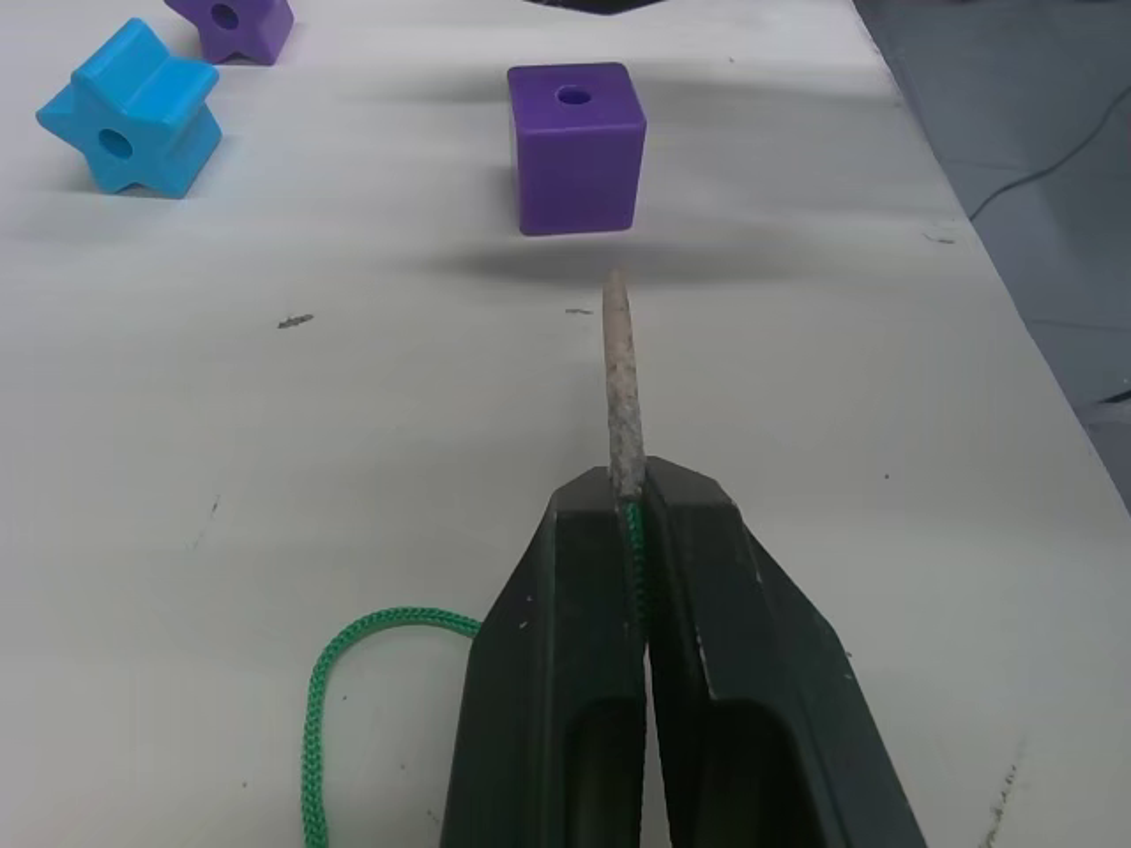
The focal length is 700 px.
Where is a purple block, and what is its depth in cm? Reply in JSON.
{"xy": [576, 145], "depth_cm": 15.7}
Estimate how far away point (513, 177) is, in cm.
19.3
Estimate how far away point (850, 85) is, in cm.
22.6
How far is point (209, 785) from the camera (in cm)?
10.2
